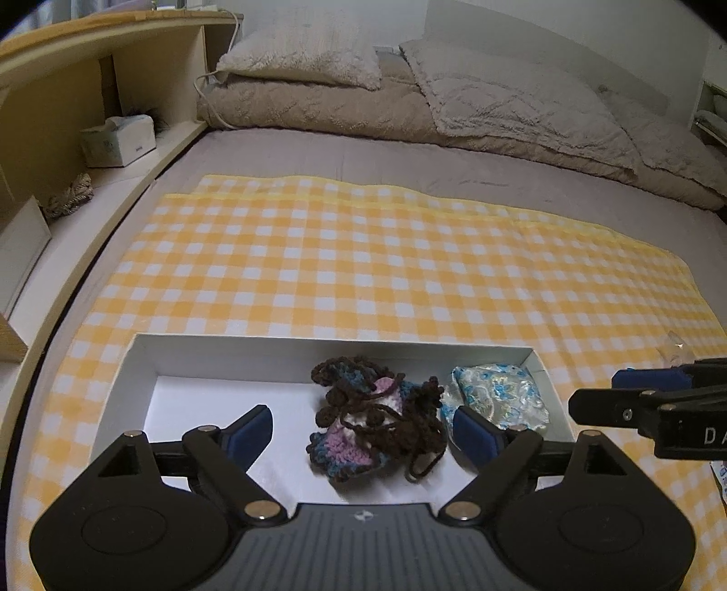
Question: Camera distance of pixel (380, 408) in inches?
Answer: about 7.8 inches

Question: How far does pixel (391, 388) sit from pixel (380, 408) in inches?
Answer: about 0.6 inches

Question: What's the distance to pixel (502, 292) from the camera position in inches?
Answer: about 14.7 inches

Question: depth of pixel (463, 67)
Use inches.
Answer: about 25.5 inches

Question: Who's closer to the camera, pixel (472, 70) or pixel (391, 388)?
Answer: pixel (391, 388)

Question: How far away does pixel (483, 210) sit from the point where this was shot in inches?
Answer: about 19.1 inches

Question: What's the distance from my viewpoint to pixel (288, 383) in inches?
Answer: about 9.9 inches

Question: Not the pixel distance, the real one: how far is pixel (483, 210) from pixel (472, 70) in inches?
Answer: about 20.5 inches

